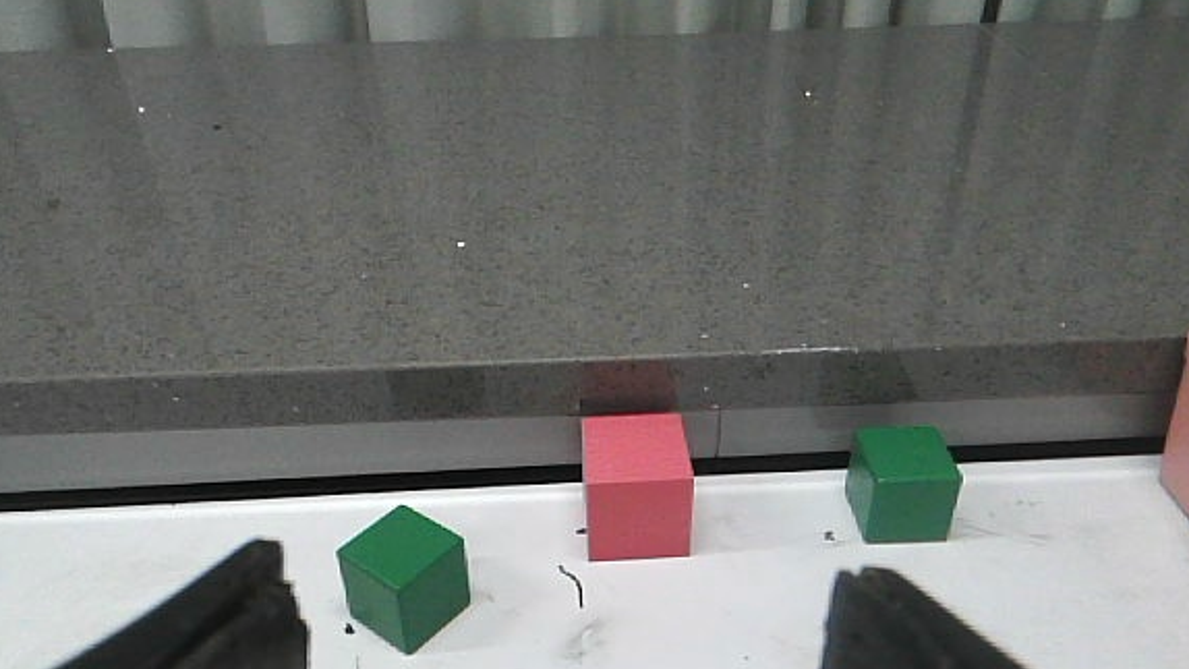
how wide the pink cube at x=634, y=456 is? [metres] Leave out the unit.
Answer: 0.057
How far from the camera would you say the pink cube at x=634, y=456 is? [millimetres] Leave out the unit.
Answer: 565
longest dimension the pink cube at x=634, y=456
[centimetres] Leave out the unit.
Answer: 8.3
